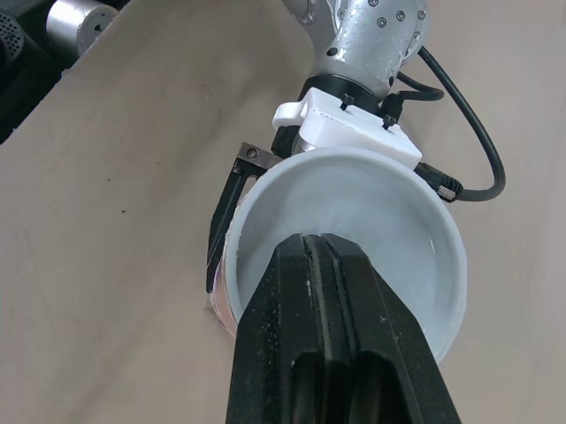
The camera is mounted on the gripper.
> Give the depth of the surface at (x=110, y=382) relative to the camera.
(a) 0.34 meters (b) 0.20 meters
(b)
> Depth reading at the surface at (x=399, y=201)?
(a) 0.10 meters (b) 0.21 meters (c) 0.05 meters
(a)
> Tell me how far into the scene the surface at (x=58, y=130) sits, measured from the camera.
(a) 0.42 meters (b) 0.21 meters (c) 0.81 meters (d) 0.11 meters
(b)
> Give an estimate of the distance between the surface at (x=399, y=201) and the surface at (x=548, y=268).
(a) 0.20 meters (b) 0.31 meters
(b)
